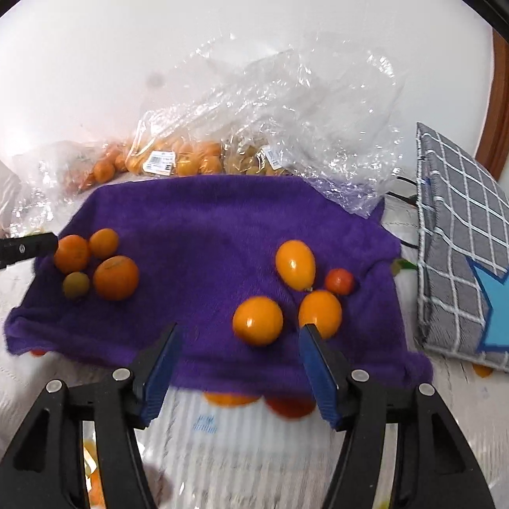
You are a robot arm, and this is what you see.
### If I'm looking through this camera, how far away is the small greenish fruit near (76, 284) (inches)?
7.6 in.

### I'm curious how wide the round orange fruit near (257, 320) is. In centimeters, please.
3.4 cm.

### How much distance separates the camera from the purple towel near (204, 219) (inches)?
10.2 in.

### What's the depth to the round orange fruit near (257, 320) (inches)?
6.1 in.

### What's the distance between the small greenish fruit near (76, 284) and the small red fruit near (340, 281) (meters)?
0.233 m.

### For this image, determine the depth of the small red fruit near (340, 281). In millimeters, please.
175 mm.

